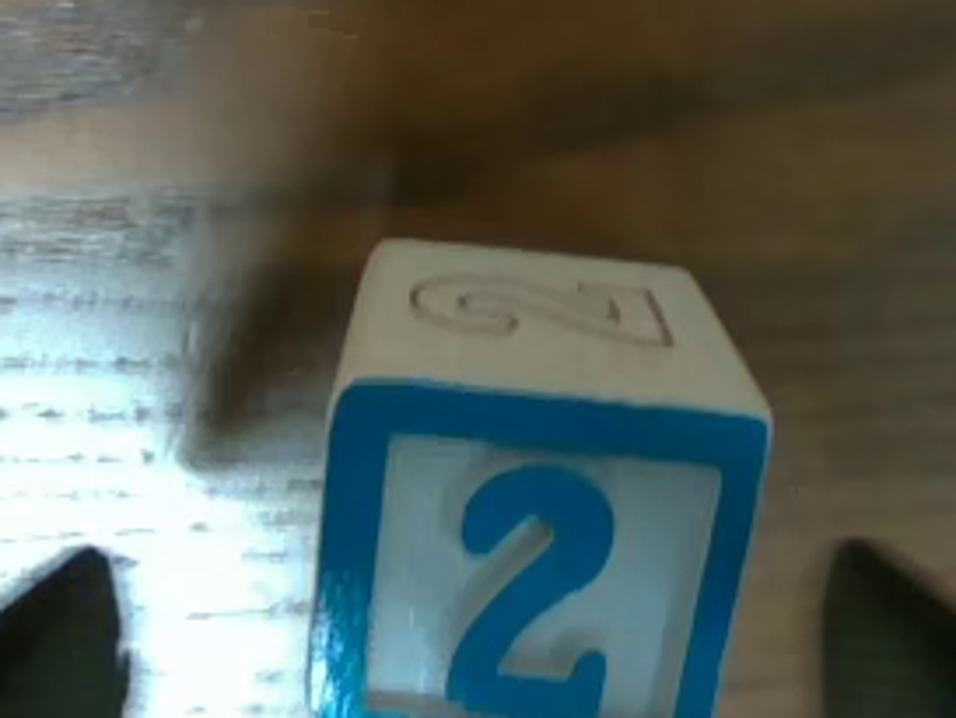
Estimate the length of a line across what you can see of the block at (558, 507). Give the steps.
Physical size ≈ 2.9 cm
Edges: (327, 486), (752, 525)
Apparent size = √((752 - 327)² + (525 - 486)²) = 427 px
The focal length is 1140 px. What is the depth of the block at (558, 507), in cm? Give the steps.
Distance = focal length × physical size / apparent size = 1140 × 2.9 / 427 = 7.7 cm
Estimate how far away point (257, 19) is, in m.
0.10
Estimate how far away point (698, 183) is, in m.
0.10
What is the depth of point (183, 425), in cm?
10.8
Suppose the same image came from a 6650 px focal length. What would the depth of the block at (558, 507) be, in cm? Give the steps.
Distance = focal length × physical size / apparent size = 6650 × 2.9 / 427 = 45.2 cm
